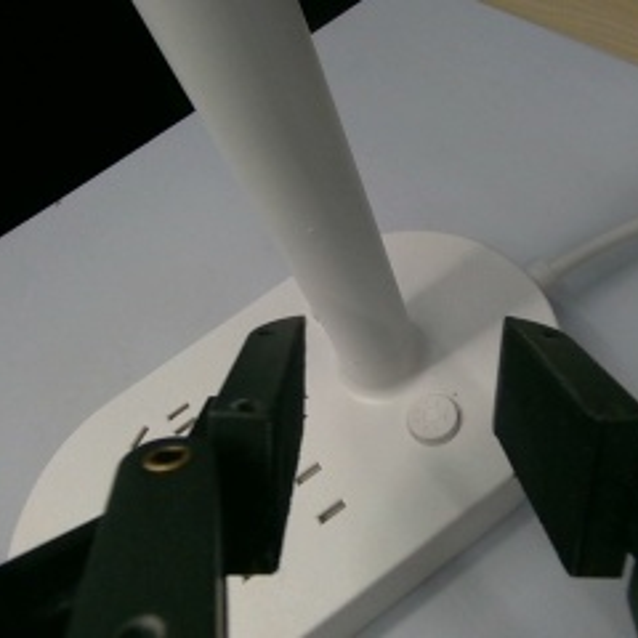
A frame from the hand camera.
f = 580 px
depth at the button: 16 centimeters.
depth at the stem: 11 centimeters.
